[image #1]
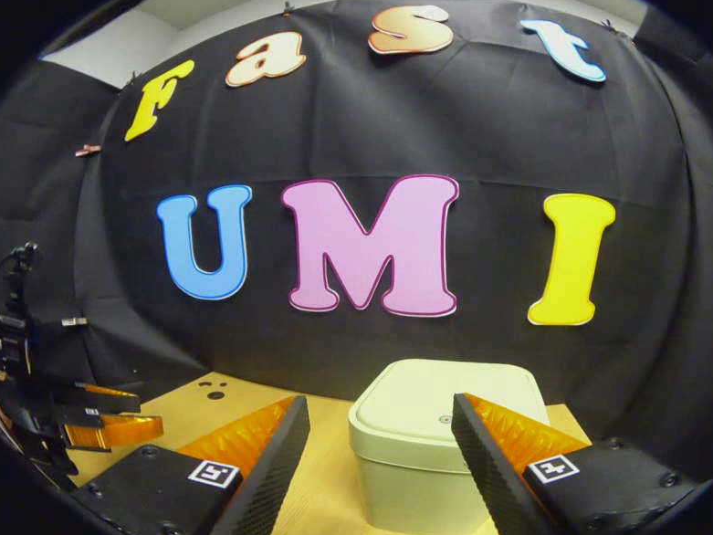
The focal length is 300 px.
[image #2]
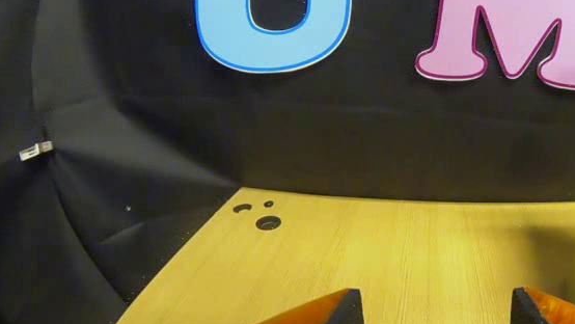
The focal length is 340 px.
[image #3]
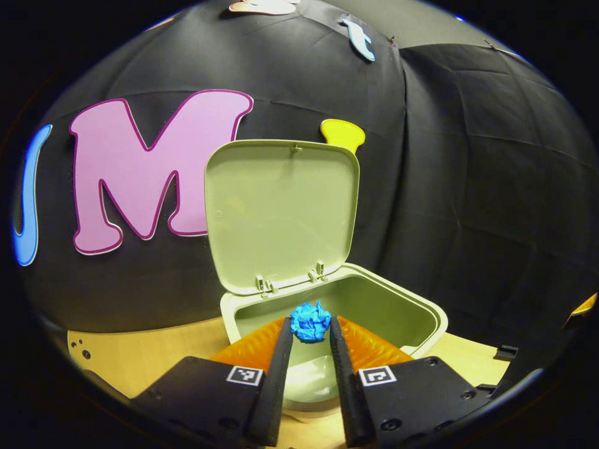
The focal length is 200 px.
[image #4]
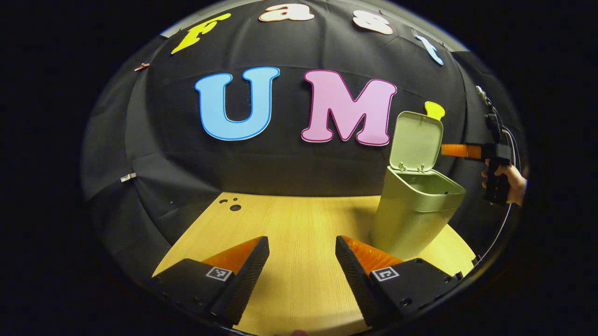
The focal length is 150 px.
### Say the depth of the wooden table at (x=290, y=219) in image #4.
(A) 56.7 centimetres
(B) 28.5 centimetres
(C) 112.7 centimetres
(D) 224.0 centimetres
(A)

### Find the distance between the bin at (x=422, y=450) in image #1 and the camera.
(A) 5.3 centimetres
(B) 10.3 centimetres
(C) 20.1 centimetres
(C)

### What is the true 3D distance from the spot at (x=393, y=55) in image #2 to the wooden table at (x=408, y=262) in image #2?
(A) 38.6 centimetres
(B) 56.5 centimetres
(A)

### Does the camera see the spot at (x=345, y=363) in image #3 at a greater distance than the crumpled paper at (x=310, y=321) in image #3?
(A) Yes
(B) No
(B)

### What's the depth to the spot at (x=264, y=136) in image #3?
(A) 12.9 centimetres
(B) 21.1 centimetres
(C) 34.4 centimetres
(C)

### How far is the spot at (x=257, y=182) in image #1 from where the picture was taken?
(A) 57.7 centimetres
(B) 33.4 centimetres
(A)

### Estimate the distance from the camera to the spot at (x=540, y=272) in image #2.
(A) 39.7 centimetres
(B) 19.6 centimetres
(A)

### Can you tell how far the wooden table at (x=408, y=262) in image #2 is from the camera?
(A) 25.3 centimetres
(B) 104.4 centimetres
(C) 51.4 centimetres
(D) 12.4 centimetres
(C)

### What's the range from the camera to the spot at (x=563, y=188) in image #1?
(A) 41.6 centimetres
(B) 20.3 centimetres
(A)

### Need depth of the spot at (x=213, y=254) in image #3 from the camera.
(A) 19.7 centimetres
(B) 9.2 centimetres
(A)

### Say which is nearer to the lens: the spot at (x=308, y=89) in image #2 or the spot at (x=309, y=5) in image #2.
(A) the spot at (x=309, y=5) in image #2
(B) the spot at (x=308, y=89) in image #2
(A)

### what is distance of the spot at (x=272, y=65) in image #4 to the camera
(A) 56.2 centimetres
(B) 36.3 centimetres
(B)

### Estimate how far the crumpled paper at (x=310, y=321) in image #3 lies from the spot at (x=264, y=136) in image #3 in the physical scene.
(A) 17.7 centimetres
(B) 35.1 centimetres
(B)

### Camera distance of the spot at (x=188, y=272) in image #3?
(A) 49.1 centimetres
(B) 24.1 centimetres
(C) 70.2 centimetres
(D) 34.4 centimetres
(D)

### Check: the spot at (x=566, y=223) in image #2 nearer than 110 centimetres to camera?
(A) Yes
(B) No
(A)

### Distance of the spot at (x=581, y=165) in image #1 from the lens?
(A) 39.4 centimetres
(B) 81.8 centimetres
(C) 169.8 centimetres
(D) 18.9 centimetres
(A)

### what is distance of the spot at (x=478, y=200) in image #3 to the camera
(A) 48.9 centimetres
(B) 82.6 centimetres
(A)

